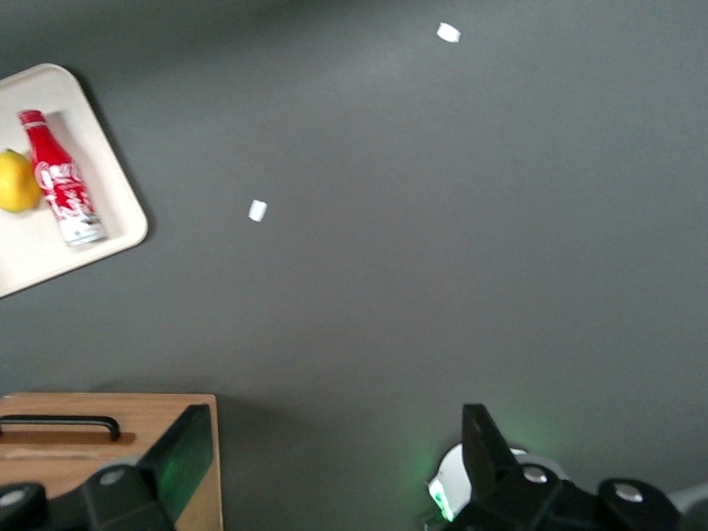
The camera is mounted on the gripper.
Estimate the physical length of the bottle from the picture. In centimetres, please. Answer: 19.1
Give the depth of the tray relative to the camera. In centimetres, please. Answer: 63.6
